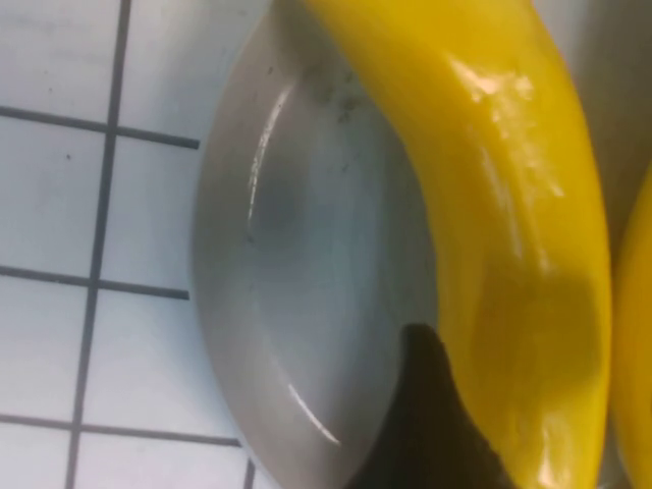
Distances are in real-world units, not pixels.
The spot at (379, 205) lies at a distance from the spot at (598, 211) of about 0.056 meters.
Between the spot at (372, 290) and the spot at (598, 211), the lens is nearest to the spot at (598, 211).
From the viewpoint of this photo, the spot at (116, 35) is 0.155 meters away.
For the spot at (180, 156) versus the spot at (498, 89), the deeper object is the spot at (180, 156).
The depth of the spot at (269, 301) is 0.165 meters.
From the look of it, the spot at (379, 205) is 0.166 meters from the camera.
